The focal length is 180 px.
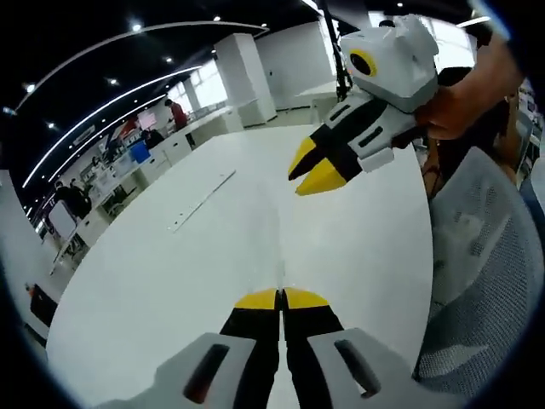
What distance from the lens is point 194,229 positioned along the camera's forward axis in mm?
428

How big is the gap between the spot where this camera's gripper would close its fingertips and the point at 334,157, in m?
0.113

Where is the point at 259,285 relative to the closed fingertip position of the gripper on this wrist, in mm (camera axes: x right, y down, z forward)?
(-27, 77, 149)

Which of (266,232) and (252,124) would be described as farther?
(252,124)

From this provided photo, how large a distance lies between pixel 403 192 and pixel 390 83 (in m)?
0.322

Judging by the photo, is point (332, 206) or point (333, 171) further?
point (332, 206)

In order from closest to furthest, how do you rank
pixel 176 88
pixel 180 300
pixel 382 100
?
pixel 382 100
pixel 180 300
pixel 176 88

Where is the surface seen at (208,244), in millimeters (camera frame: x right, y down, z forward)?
(-153, 83, 375)

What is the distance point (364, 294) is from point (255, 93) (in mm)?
4525

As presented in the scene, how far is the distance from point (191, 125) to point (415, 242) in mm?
3564

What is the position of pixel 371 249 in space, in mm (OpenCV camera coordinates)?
(156, 70, 266)

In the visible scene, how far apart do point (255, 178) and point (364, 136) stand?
0.429m

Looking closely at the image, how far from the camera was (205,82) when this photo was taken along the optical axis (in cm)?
442.4

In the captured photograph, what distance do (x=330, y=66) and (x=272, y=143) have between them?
14.266ft

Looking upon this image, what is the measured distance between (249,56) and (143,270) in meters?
4.768

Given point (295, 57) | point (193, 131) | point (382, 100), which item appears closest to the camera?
point (382, 100)

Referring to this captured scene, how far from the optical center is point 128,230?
0.534 m

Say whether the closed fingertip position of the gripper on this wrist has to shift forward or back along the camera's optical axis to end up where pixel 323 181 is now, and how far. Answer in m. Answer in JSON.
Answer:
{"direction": "forward", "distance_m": 0.035}

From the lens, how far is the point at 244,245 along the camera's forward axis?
0.348m

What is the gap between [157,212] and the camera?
0.558 metres

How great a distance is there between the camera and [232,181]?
56.3 centimetres

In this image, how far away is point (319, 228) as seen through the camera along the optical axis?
33.2 centimetres

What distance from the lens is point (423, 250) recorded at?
0.732 feet

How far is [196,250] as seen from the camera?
1.215ft

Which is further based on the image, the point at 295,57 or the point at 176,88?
the point at 176,88

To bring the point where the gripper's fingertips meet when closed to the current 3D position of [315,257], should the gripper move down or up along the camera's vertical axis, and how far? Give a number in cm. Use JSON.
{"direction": "down", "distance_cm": 3.3}

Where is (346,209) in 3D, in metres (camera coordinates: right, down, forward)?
(0.140, 0.004, 0.351)
